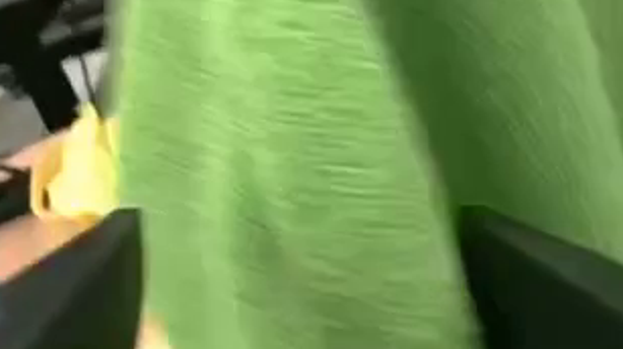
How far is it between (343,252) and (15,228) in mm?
649

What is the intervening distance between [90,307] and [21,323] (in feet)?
0.053

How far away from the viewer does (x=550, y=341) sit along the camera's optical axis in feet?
0.280

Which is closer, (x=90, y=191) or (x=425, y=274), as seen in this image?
(x=425, y=274)

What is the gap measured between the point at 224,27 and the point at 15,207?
654mm

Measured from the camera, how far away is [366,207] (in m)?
0.096

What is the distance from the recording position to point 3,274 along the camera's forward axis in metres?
0.596

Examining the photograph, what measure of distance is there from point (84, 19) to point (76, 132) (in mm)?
541

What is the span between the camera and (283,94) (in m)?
0.097

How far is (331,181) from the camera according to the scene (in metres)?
0.097

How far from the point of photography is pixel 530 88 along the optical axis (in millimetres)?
105

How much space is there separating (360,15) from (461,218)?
1.47 inches

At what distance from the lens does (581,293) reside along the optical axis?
7.9 cm

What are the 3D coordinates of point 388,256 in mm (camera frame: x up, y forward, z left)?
(-12, 96, -11)

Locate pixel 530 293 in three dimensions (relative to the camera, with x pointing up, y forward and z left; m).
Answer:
(-0.015, 0.089, -0.028)

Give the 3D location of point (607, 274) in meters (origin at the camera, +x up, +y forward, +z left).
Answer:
(-0.012, 0.083, -0.035)

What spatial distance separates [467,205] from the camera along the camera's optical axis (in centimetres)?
10.9

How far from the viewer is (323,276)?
0.098m

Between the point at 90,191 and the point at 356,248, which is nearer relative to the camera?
the point at 356,248

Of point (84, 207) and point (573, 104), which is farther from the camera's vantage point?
point (84, 207)
